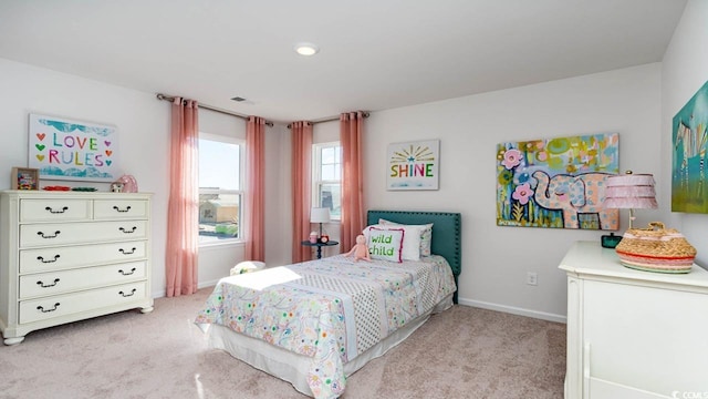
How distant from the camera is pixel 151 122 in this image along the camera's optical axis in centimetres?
388

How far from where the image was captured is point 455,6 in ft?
6.89

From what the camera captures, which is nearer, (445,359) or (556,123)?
(445,359)

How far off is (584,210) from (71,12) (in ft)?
13.6

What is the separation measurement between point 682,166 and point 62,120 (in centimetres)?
472

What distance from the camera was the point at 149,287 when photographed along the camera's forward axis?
11.4 ft

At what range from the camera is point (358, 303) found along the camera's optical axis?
7.68 ft

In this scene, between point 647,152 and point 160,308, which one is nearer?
point 647,152

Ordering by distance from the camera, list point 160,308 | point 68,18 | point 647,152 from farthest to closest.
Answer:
1. point 160,308
2. point 647,152
3. point 68,18

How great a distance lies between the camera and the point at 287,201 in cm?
540

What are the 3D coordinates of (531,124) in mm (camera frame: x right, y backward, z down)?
(1745, -3467, -734)

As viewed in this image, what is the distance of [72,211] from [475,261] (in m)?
3.80

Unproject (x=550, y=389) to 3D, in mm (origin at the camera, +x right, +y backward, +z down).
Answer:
(1182, -2123, 1142)

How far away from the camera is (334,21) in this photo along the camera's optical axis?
229 centimetres

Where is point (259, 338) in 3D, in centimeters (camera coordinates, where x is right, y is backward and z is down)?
(-62, -233, 92)

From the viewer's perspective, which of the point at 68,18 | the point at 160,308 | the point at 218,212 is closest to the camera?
the point at 68,18

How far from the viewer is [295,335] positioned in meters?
2.11

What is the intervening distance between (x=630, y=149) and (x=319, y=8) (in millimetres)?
2824

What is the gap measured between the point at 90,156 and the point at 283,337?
2.79 m

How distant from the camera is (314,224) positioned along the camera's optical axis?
201 inches

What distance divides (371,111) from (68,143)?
3207 mm

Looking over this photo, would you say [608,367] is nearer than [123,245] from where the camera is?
Yes

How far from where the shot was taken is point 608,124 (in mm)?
3102
